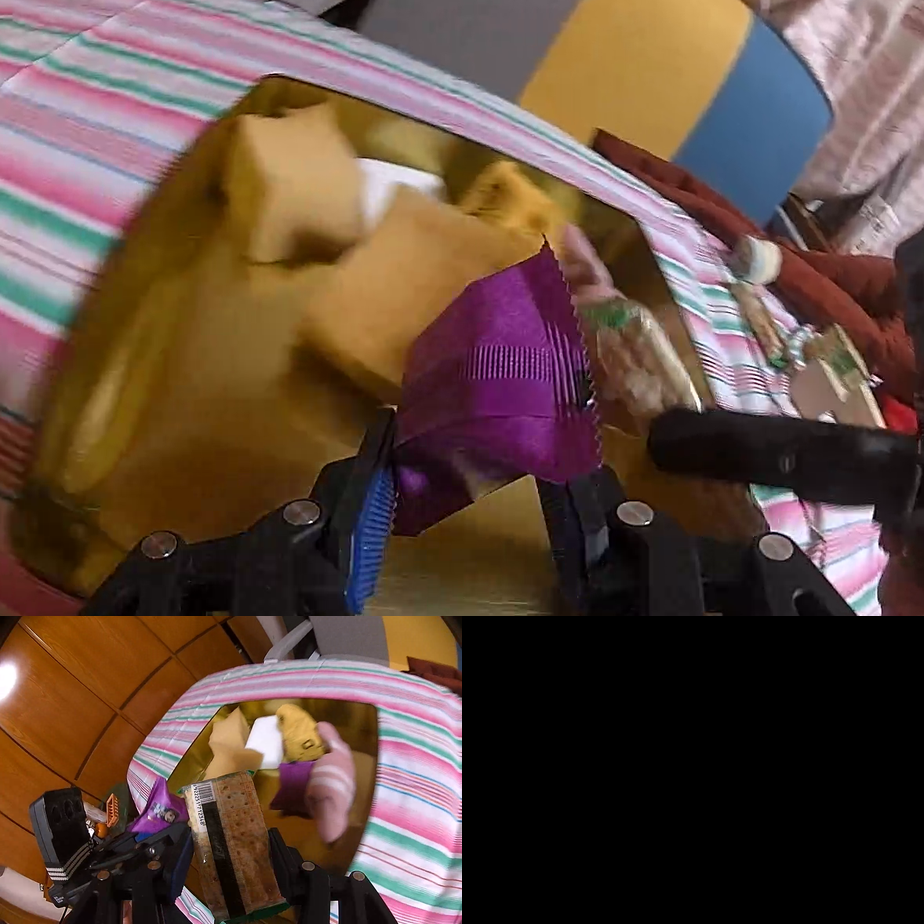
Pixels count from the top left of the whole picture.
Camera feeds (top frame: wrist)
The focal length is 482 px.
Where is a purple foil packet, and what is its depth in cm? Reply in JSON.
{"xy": [501, 380], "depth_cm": 9.3}
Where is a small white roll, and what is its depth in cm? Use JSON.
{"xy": [753, 258], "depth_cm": 49.5}
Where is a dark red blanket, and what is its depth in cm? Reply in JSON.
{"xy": [814, 278], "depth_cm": 54.0}
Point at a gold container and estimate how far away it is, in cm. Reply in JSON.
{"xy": [85, 435], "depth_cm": 11.7}
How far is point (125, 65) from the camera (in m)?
0.26
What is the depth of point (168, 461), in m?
0.14
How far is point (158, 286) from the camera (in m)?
0.18
